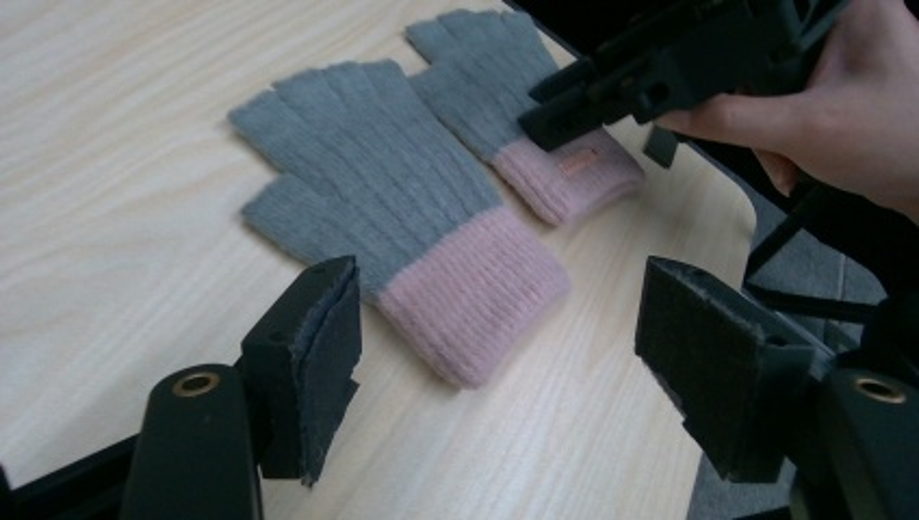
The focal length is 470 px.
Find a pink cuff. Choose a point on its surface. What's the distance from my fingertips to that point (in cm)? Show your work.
Where the fingertips would meet: at (499, 291), depth: about 11.4 cm
Pink cuff: at (471, 295), depth: about 19.0 cm
Forward = object depth - fingertip depth = 19.0 - 11.4 = 7.6 cm
Right of the fingertips: about -0.5 cm
Down from the fingertips: about 0.7 cm
Distance = sqrt(forward^2 + right^2 + down^2) = sqrt(7.6^2 + (-0.5)^2 + 0.7^2) = 7.6 cm
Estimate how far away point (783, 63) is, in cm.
19.2
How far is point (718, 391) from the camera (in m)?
0.077
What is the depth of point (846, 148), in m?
0.194
